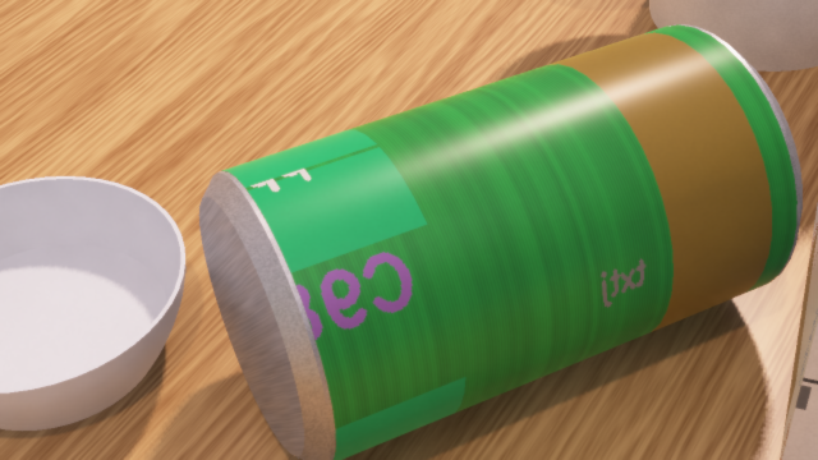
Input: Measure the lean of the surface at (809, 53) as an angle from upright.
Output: 8 degrees.
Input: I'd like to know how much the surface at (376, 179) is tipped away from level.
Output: 7 degrees.
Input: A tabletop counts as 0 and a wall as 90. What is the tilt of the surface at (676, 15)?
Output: 82 degrees.
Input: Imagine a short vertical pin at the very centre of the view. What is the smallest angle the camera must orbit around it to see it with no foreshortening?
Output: 42 degrees.
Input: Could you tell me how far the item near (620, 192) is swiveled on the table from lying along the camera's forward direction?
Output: 65 degrees.
